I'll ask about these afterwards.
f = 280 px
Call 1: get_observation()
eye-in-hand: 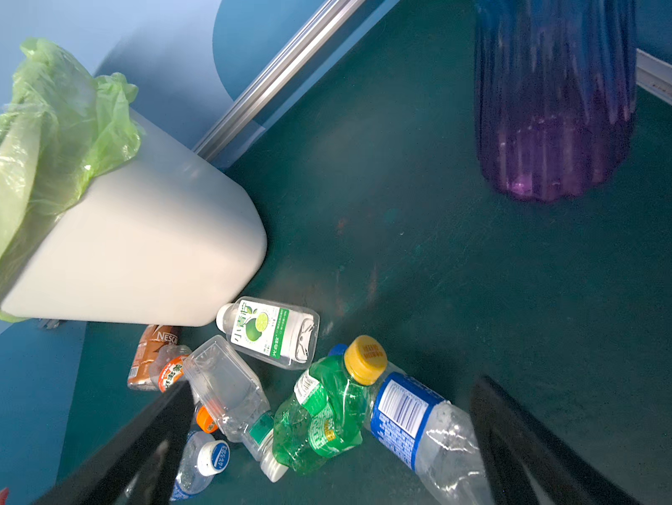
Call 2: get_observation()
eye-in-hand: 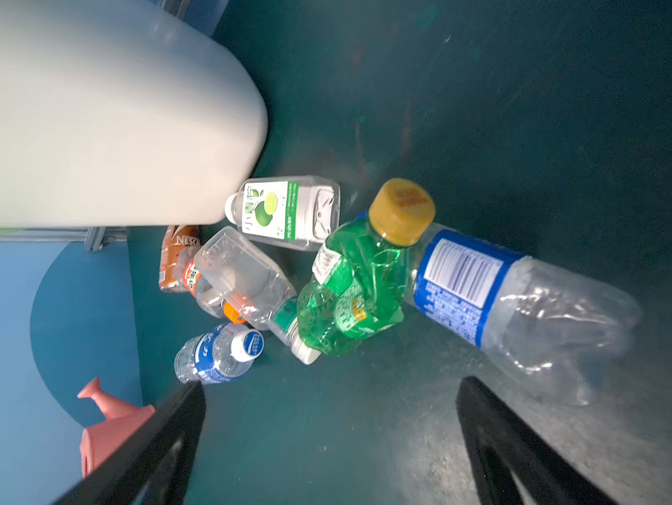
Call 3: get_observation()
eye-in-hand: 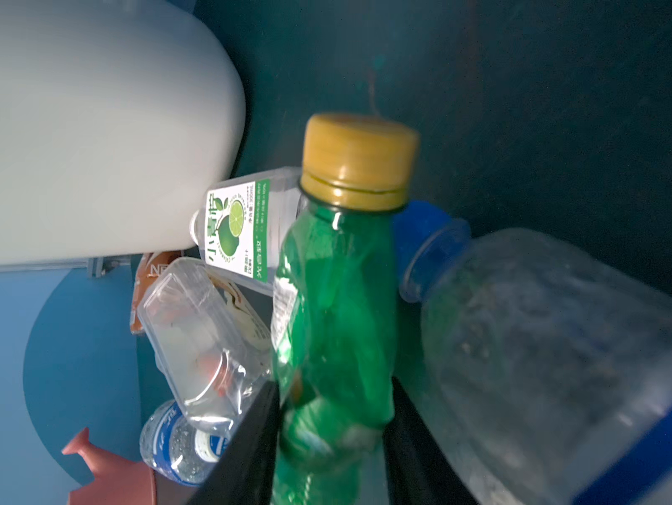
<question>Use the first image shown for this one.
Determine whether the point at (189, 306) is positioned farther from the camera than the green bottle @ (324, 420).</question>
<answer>yes</answer>
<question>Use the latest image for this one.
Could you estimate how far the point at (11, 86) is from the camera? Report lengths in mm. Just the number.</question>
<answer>140</answer>
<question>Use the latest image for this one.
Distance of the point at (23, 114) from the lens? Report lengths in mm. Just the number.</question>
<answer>149</answer>
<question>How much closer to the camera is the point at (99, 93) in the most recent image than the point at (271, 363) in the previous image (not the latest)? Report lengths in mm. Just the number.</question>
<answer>187</answer>
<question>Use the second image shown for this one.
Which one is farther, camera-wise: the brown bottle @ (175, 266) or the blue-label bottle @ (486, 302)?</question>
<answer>brown bottle</answer>
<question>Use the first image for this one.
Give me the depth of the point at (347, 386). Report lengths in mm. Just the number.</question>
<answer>231</answer>
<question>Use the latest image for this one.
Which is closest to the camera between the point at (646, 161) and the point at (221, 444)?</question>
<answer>point at (646, 161)</answer>
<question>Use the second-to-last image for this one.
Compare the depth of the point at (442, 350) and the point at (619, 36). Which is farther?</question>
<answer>point at (442, 350)</answer>
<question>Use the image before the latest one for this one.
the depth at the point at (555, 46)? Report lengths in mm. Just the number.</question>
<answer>166</answer>
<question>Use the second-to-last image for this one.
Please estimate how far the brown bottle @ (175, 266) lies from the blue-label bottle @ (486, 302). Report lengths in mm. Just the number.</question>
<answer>393</answer>
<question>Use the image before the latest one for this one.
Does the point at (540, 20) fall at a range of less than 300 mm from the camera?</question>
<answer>yes</answer>
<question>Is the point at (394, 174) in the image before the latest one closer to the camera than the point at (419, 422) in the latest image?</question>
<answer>no</answer>
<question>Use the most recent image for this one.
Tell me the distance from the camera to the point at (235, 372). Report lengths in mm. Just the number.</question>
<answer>183</answer>
